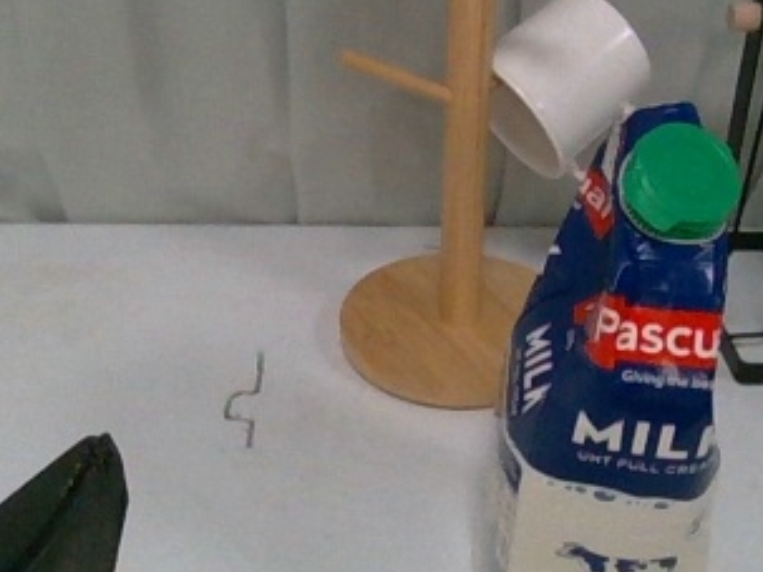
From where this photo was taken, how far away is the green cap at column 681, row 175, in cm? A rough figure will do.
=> 27 cm
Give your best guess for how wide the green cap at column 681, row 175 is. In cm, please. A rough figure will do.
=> 3 cm
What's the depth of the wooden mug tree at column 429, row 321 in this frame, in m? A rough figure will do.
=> 0.53 m
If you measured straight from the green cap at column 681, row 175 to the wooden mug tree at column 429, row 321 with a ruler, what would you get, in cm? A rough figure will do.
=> 28 cm
